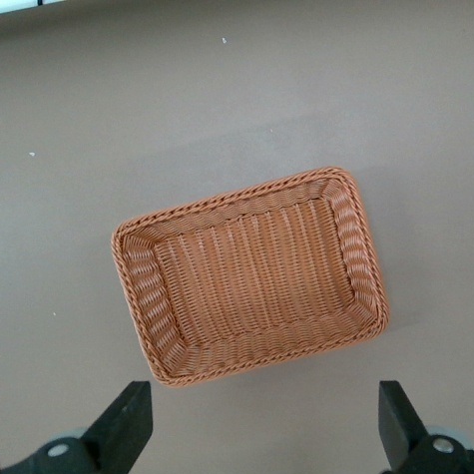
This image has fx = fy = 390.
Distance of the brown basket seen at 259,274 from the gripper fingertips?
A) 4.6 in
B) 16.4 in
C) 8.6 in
B) 16.4 in
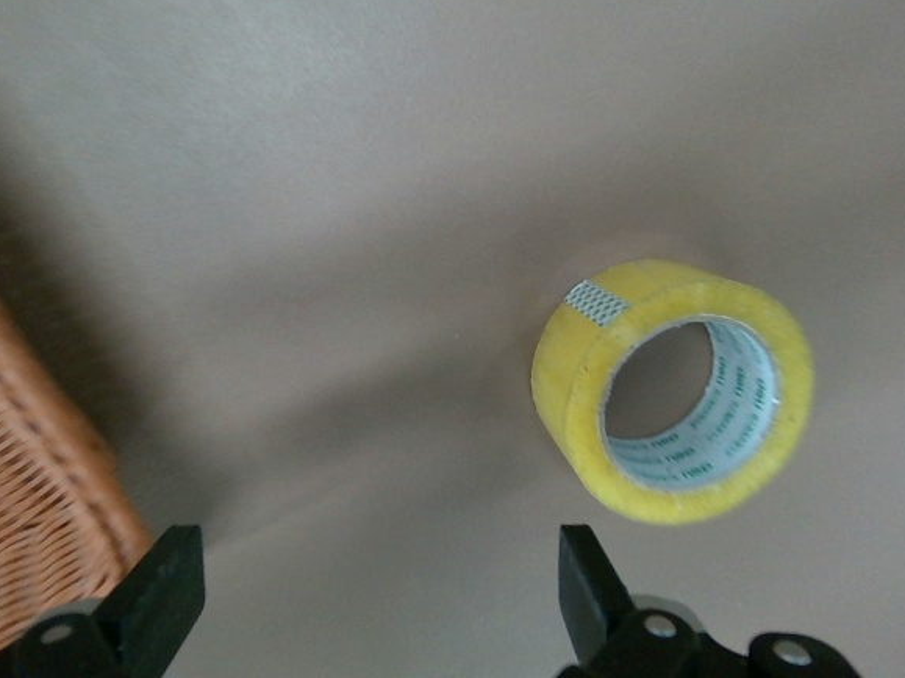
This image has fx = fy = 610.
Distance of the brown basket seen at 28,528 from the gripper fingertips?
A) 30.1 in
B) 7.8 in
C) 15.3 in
B) 7.8 in
